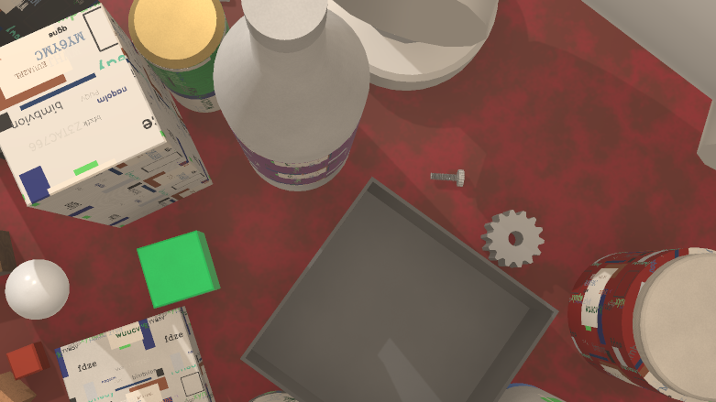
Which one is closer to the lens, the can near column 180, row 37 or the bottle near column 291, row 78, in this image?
Of the can near column 180, row 37 and the bottle near column 291, row 78, the camera is closer to the bottle.

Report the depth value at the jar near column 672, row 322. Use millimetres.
The distance between the lens and the jar near column 672, row 322 is 459 millimetres.

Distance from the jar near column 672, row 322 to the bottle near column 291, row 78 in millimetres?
The 3D distance between the bottle near column 291, row 78 and the jar near column 672, row 322 comes to 264 millimetres.

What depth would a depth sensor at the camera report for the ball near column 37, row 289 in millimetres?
The distance between the lens and the ball near column 37, row 289 is 526 millimetres.

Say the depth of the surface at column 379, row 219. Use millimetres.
Measured from the camera, the surface at column 379, row 219 is 579 millimetres away.

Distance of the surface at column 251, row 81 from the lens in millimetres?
The camera's distance to the surface at column 251, row 81 comes out to 356 millimetres.

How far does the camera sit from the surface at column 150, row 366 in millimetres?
The z-distance from the camera to the surface at column 150, row 366 is 537 millimetres.

